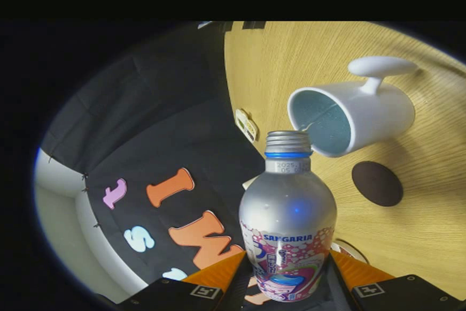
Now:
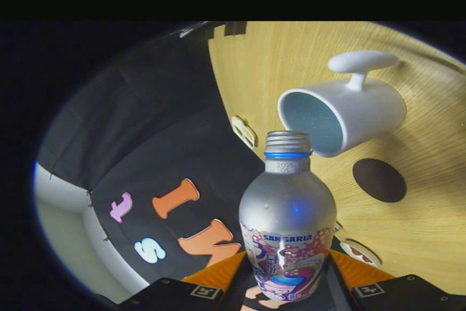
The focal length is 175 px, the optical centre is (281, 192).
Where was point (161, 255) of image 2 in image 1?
[150, 244]
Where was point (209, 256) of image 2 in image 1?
[198, 247]
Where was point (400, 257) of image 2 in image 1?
[388, 260]
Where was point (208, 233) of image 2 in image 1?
[199, 224]
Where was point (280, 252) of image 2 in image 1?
moved
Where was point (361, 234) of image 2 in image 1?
[352, 235]
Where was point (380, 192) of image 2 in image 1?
[377, 195]
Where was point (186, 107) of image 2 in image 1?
[190, 97]
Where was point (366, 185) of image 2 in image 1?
[363, 187]
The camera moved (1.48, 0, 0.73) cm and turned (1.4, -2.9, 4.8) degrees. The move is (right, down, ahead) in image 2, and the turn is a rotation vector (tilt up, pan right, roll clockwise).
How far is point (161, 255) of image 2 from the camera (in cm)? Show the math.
Match in image 1: (150, 244)
Lens distortion: too large to triangulate
Estimated depth ≈ 63.7 cm
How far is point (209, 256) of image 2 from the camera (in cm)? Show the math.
Match in image 1: (198, 247)
Lens distortion: too large to triangulate
Estimated depth ≈ 67.7 cm
